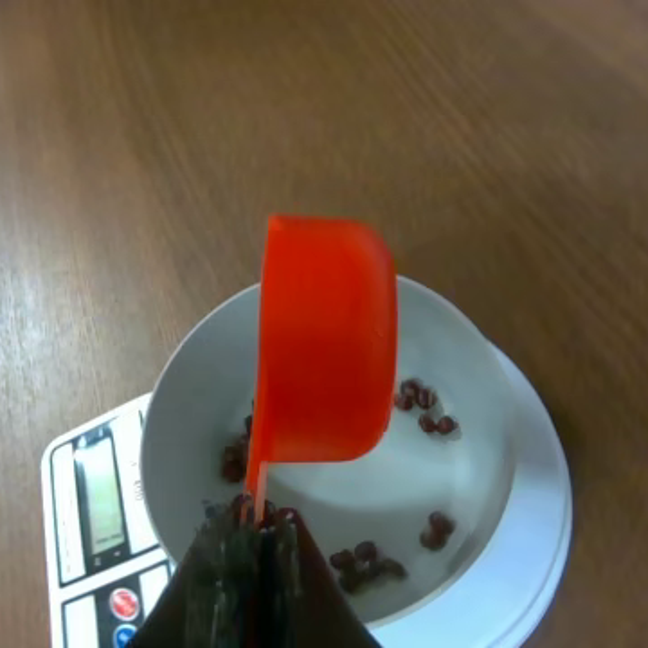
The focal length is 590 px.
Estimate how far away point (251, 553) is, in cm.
7.7
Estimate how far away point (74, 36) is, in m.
0.530
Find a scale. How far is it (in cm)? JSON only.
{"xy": [110, 566], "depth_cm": 25.2}
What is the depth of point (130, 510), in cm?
26.0
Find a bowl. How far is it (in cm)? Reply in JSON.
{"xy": [366, 497], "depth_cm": 21.3}
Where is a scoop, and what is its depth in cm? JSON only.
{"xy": [326, 369], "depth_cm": 10.4}
